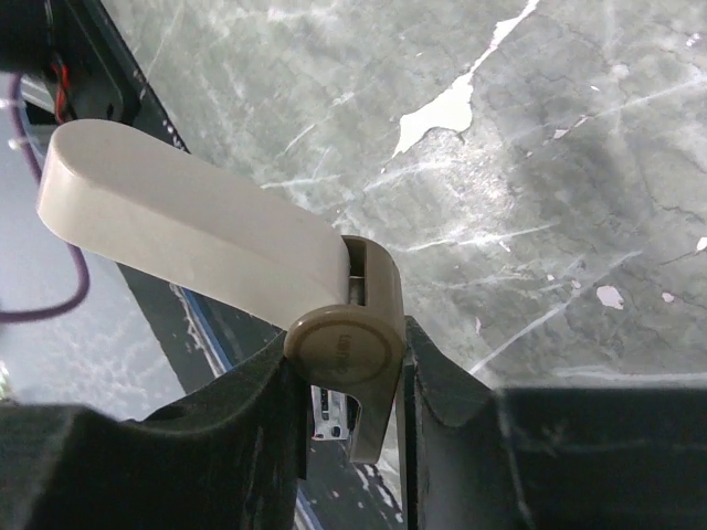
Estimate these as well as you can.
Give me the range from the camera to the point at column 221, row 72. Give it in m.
Somewhere near 0.235 m.
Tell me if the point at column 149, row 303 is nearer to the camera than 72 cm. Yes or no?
yes
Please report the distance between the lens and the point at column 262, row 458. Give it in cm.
Close to 7.3 cm.
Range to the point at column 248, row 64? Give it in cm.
Close to 22.1 cm.
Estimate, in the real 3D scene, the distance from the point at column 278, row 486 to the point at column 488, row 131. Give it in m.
approx 0.123 m
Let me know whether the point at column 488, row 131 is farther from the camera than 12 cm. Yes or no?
yes
